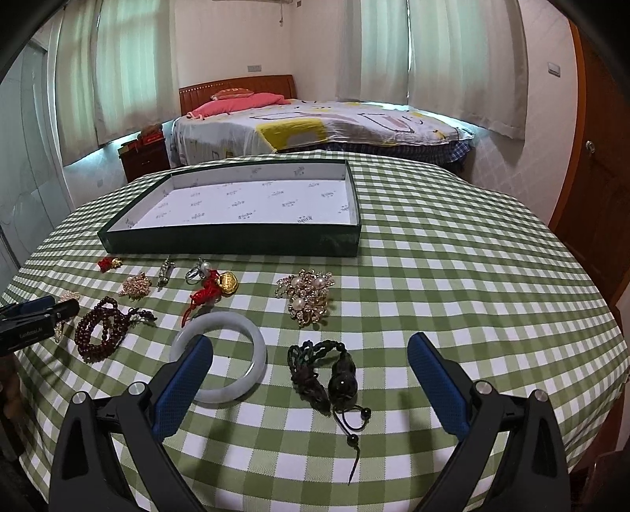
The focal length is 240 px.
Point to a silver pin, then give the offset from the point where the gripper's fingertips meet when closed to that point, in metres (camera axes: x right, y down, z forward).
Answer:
[163,272], offset (-0.140, -0.035, 0.075)

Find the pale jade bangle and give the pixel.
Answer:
[221,355]

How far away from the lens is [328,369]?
5.53 inches

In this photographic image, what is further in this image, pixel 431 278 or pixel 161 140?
pixel 161 140

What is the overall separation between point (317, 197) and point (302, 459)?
30.1cm

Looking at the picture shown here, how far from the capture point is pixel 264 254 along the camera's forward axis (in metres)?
0.23

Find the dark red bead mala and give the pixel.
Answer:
(102, 329)

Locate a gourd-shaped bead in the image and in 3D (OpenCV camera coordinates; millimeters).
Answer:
[343, 387], at (19, 63, 120)

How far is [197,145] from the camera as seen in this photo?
108.8cm

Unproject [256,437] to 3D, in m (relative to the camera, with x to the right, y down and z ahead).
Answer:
(-0.028, 0.091, 0.107)

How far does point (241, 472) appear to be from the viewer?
0.294 feet

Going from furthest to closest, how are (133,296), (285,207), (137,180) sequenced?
(137,180) → (285,207) → (133,296)

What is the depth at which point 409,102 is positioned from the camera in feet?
4.46

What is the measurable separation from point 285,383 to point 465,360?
0.12 meters

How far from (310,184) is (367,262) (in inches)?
7.66

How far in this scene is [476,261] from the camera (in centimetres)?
21.4

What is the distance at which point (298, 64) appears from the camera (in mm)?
2056

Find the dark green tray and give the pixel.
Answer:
[232,242]

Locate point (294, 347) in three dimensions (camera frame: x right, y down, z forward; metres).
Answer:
(-0.008, 0.047, 0.144)

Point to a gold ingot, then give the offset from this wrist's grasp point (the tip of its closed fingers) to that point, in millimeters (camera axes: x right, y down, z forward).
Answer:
(213, 292), offset (-77, -20, 54)

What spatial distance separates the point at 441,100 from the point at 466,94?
0.20m

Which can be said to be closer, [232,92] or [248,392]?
[248,392]

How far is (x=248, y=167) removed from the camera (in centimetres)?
37.1
